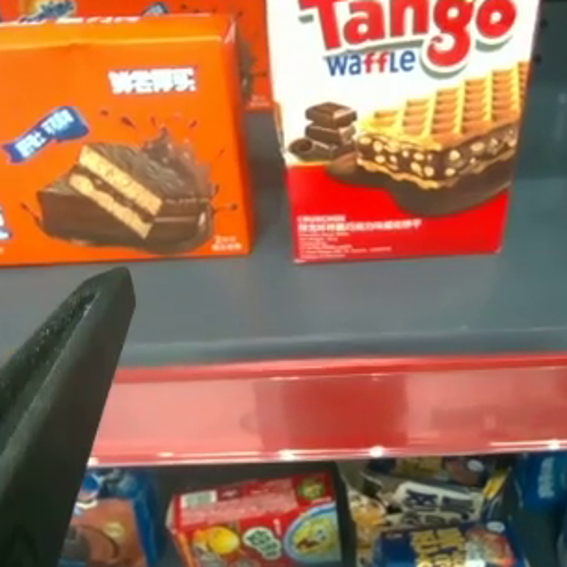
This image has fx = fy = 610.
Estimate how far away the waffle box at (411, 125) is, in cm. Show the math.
Physical span ≈ 9.8 cm
Opposite edges: (276, 125), (521, 125)
Span in pixels = 521 − 276 = 245 px
Depth = focal length × physical span ÷ span in pixels = 610 × 9.8 ÷ 245 = 24.4 cm
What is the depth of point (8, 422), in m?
0.088
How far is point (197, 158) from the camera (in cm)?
25.5
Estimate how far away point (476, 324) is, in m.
0.243
